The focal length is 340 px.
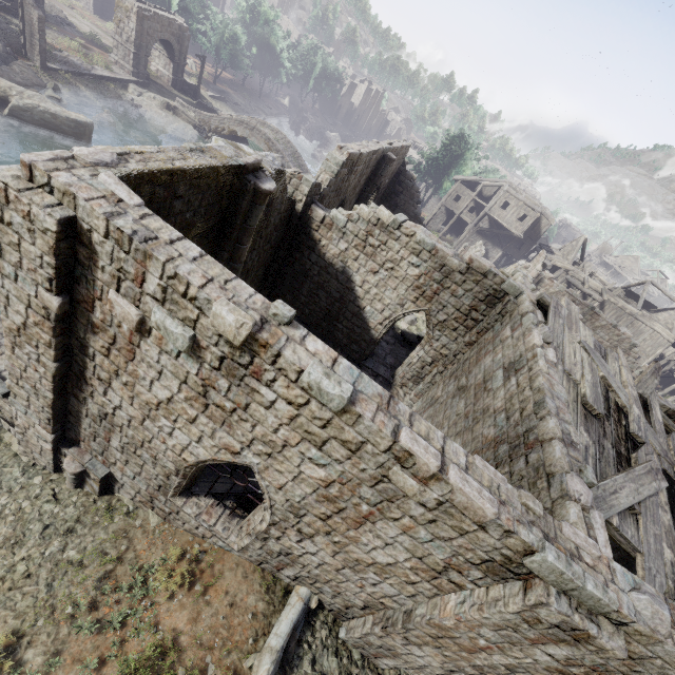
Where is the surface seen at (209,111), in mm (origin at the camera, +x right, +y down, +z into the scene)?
(-15520, -27399, 40875)

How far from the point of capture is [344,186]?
17.4 meters

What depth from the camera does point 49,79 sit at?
2800cm

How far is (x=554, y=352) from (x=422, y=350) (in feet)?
19.4

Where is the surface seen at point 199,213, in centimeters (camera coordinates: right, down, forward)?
(-332, -299, 813)

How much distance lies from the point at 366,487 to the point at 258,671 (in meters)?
4.53

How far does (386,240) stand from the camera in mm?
13125

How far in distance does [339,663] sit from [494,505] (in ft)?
20.3

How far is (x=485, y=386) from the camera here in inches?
409

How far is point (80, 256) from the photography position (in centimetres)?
523

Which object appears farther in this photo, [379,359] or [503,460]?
[379,359]

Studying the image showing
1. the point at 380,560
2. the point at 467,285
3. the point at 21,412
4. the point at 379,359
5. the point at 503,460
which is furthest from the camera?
the point at 379,359

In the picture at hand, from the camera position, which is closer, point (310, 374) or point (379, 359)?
point (310, 374)

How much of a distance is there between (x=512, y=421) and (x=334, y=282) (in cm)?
911

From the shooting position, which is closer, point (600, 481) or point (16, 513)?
point (600, 481)

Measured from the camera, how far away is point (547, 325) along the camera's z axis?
10664mm

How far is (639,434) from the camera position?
981 cm

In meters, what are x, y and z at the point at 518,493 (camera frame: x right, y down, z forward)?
(2.69, 2.31, 5.01)

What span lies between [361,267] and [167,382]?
9740mm

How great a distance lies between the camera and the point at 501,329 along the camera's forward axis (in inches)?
471

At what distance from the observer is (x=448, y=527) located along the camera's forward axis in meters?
4.99

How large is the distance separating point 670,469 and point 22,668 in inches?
643

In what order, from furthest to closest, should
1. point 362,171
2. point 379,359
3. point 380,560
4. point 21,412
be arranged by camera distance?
point 362,171 > point 379,359 > point 21,412 > point 380,560
